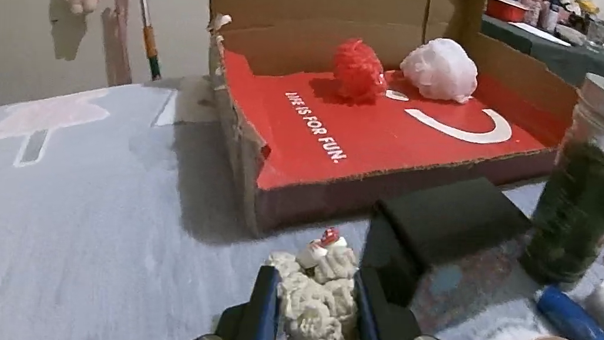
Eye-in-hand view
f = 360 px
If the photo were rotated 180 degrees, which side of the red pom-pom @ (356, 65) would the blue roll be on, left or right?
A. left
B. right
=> A
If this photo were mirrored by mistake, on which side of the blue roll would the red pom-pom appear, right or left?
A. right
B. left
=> A
